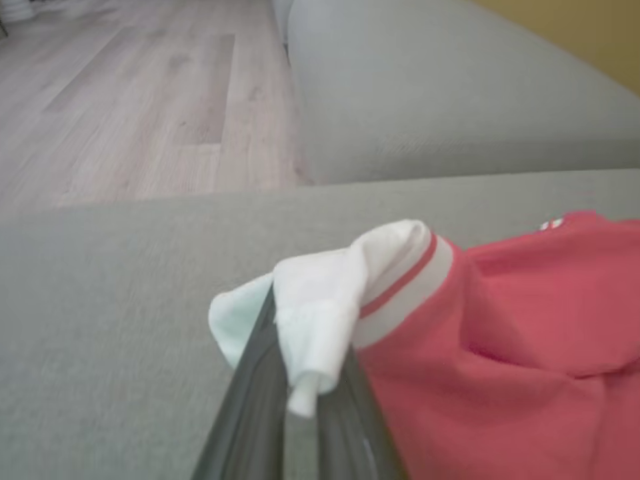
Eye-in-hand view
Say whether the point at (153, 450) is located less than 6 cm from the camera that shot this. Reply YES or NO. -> NO
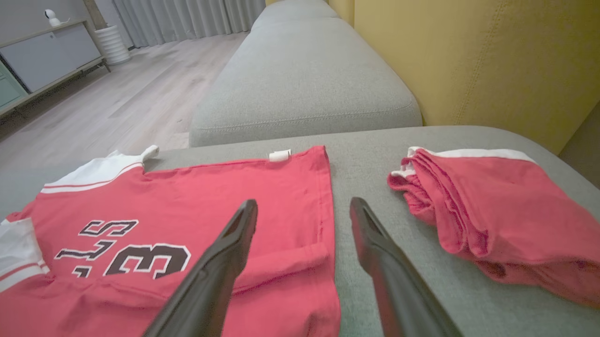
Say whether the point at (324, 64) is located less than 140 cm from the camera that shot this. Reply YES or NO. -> YES
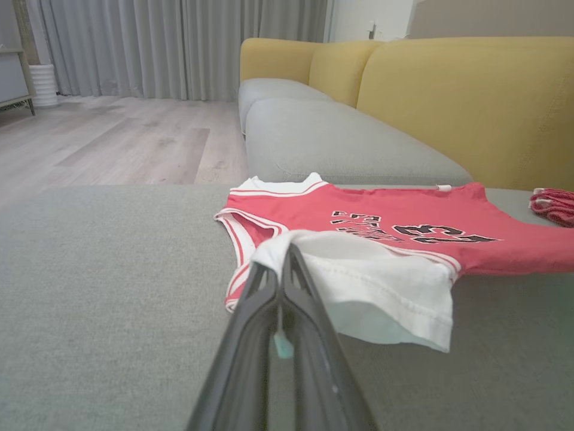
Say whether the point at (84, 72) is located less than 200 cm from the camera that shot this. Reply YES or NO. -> NO
